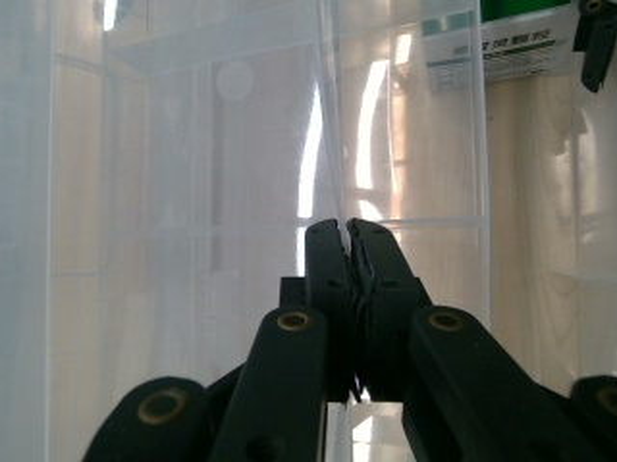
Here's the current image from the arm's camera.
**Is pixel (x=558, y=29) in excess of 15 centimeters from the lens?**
Yes.

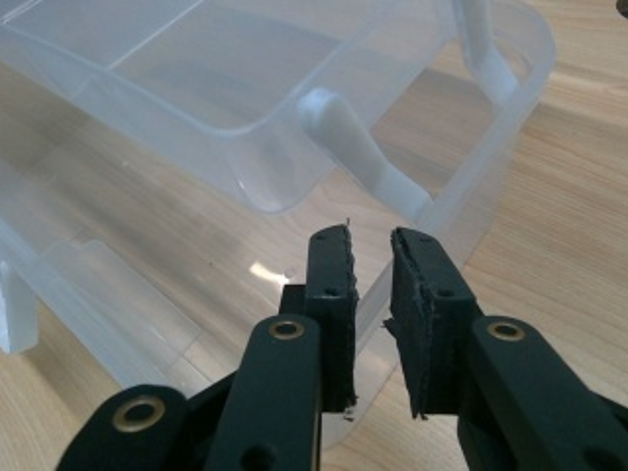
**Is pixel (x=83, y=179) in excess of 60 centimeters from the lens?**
No.

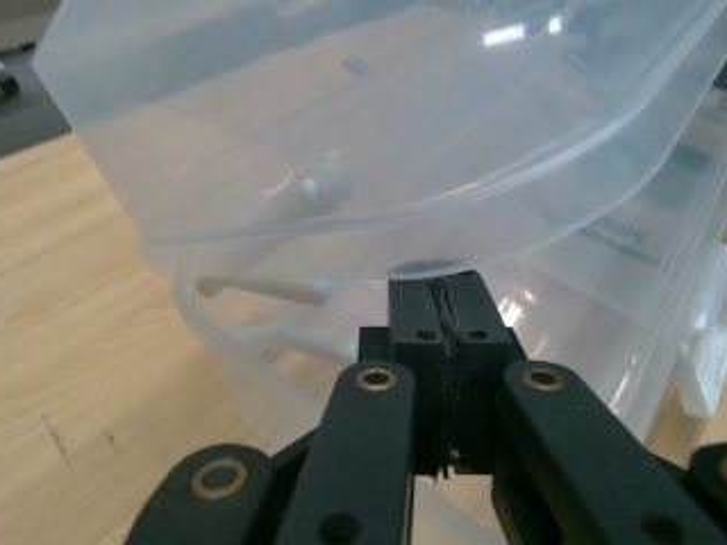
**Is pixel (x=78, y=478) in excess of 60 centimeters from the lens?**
No.

